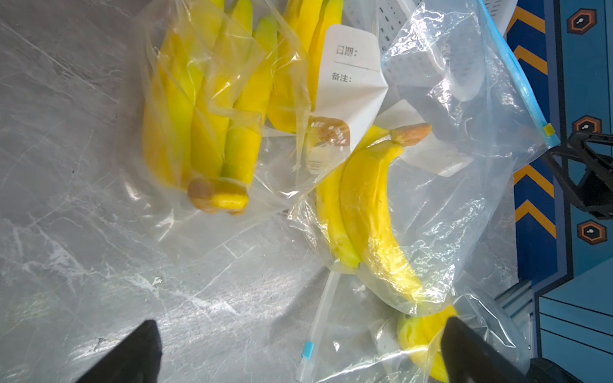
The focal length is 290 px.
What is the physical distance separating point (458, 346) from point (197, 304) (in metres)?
0.236

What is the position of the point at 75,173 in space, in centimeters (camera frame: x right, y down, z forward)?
(-17.4, -1.3, 21.5)

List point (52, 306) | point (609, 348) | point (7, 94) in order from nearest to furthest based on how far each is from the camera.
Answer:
point (7, 94) < point (52, 306) < point (609, 348)

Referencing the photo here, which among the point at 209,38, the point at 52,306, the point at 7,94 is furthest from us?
the point at 52,306

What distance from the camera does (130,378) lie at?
7.9cm

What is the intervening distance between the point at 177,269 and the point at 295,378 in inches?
7.17

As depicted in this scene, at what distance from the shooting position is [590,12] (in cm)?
54.7

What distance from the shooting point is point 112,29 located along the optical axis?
22.1 centimetres

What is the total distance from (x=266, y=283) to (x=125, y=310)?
0.413ft

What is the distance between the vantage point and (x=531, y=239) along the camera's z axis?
68.1 cm

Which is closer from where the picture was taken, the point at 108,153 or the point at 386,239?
the point at 108,153

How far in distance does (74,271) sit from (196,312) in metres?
0.101

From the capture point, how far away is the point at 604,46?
0.538 metres

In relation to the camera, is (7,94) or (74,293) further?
(74,293)

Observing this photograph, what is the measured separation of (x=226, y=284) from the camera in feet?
0.934

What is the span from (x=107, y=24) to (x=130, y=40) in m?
0.018

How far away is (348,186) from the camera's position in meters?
0.288

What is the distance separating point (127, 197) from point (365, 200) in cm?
20.4

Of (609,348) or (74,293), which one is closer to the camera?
(74,293)

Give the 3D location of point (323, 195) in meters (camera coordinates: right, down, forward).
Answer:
(0.017, 0.003, 0.303)

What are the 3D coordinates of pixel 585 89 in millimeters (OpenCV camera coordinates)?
(558, -193, 569)

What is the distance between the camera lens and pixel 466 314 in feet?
1.720

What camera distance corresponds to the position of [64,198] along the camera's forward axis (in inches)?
8.37
